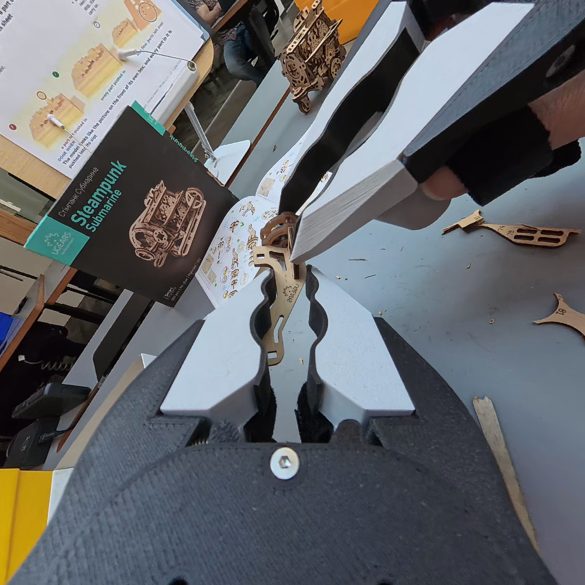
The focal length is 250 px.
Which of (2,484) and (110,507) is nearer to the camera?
(110,507)

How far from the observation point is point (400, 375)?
0.072 metres

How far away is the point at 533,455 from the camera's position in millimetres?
116

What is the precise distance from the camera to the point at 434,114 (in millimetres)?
72

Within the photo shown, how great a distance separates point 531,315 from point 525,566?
0.458ft

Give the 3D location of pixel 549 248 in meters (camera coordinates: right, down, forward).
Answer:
(0.152, -0.026, 0.145)

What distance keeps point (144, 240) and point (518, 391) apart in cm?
38.4

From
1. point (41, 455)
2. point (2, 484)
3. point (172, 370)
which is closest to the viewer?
point (172, 370)

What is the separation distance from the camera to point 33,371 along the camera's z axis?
1.389m

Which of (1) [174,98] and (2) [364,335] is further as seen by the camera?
(1) [174,98]

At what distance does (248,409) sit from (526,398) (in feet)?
0.472

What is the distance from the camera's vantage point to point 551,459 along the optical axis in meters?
0.112

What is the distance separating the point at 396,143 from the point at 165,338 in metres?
0.365

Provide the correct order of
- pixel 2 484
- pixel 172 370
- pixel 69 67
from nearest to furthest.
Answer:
pixel 172 370, pixel 2 484, pixel 69 67

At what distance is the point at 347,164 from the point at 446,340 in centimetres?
12.6

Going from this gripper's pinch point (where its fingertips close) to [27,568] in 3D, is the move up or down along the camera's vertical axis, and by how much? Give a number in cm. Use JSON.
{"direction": "down", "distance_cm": 6.1}

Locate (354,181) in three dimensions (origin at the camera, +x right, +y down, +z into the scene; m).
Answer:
(0.023, -0.041, 0.090)

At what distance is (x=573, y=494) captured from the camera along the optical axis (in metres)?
0.105

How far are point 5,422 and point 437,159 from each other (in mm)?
2550

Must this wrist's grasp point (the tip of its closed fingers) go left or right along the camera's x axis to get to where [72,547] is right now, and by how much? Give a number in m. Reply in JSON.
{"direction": "left", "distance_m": 0.036}

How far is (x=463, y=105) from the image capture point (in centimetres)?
6.6

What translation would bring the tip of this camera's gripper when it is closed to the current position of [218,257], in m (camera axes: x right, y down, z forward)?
(-0.103, -0.035, 0.192)

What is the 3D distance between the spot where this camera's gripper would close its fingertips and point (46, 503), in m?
0.435

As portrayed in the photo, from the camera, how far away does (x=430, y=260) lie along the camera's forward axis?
0.183 meters

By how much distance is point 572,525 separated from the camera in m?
0.102

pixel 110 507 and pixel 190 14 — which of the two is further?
pixel 190 14

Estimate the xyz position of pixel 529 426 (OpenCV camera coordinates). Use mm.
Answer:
(116, 66, 121)
